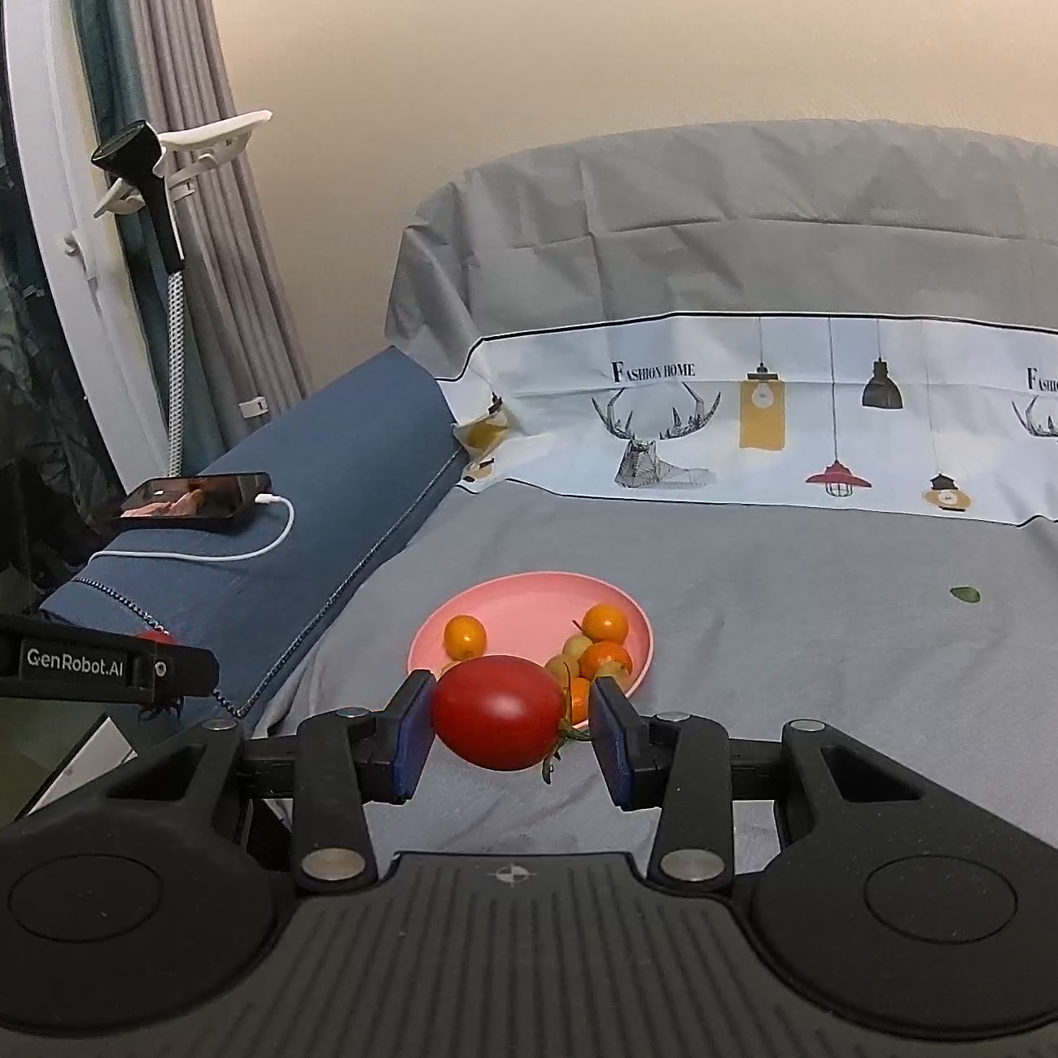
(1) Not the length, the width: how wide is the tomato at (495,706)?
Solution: approximately 29 mm
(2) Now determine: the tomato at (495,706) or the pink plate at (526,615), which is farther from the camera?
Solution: the pink plate
